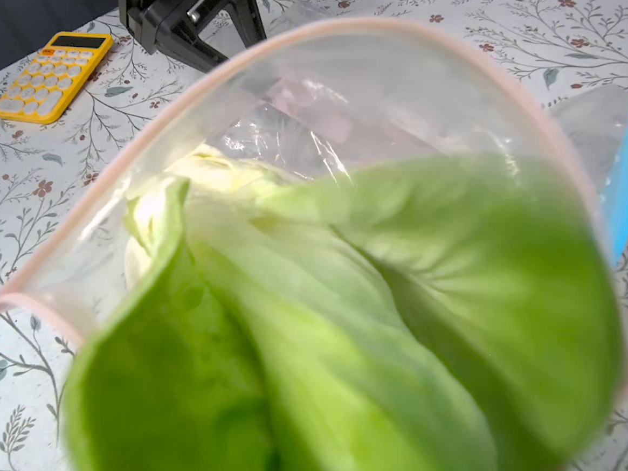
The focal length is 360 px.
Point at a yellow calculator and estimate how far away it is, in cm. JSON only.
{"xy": [43, 89], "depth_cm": 41.1}
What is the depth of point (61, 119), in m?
0.399
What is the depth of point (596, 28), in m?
0.388
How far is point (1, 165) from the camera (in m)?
0.365
